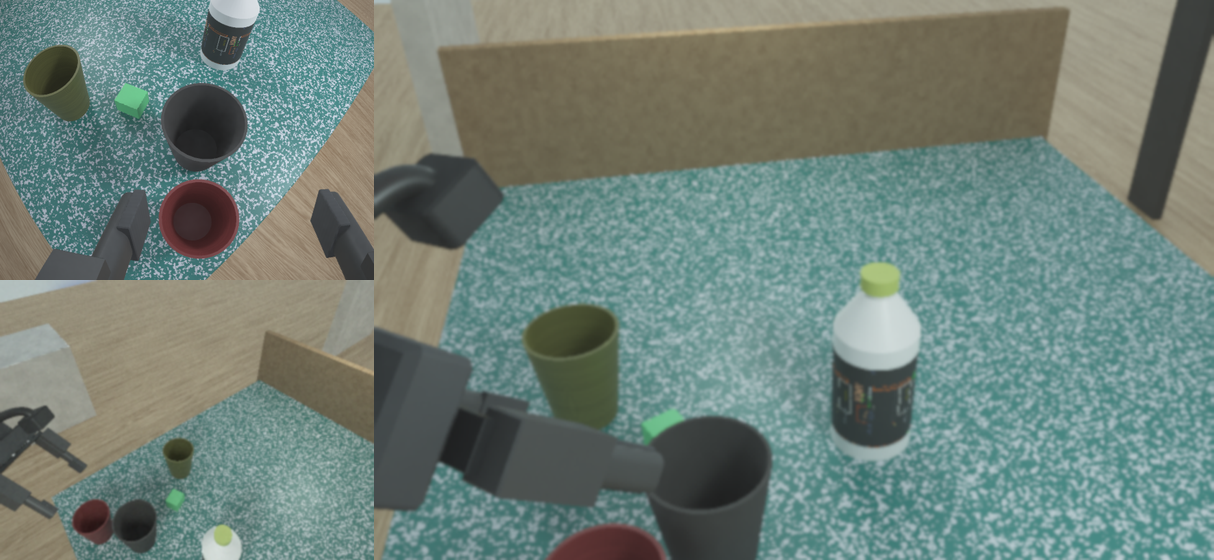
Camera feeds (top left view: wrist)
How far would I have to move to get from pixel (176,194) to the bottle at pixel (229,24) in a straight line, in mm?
About 224 millimeters.

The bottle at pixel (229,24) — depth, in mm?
About 298 millimeters.

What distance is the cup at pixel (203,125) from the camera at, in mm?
About 337 millimeters.

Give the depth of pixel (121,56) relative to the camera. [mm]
About 390 millimeters.

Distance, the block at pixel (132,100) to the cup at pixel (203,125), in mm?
About 104 millimeters.

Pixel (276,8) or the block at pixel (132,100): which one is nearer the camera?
The block at pixel (132,100).

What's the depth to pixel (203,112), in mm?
About 312 millimeters.

